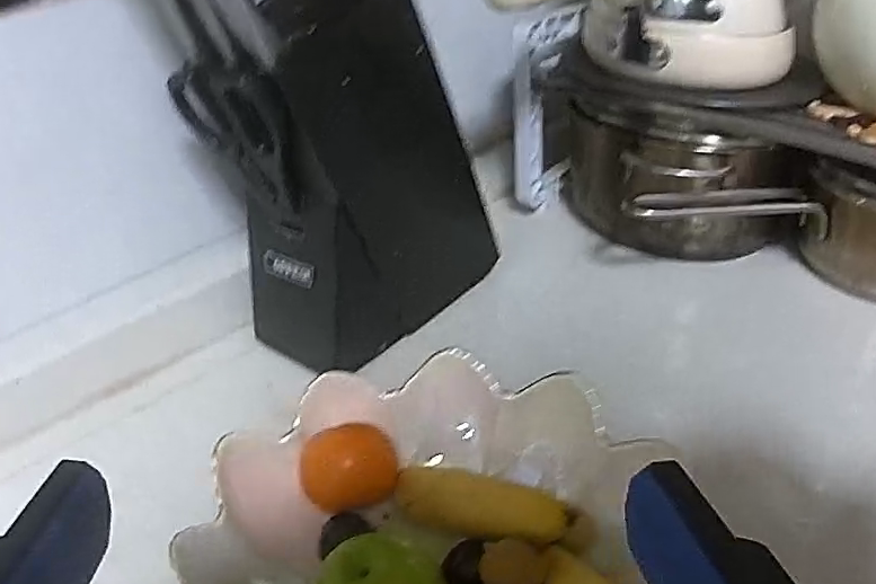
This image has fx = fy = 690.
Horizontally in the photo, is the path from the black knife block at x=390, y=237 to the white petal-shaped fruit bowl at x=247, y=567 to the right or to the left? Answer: left
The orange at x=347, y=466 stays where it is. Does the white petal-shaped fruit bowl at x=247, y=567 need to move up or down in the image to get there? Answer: up
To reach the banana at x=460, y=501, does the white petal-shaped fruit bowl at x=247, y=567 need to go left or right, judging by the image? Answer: right
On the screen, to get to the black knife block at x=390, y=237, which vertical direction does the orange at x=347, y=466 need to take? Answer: up
